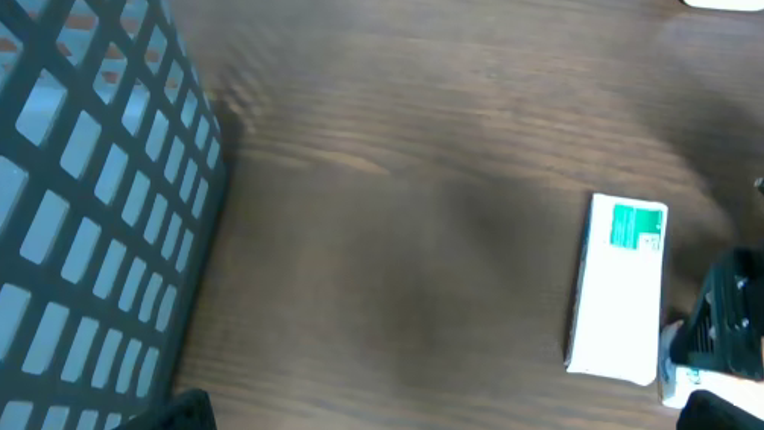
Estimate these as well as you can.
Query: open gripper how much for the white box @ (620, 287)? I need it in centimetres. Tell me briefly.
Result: Close to 5.4 cm.
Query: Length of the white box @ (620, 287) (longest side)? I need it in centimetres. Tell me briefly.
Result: Roughly 12.2 cm at its longest.
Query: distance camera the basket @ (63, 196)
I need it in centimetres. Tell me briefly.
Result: About 18.5 cm from the camera.
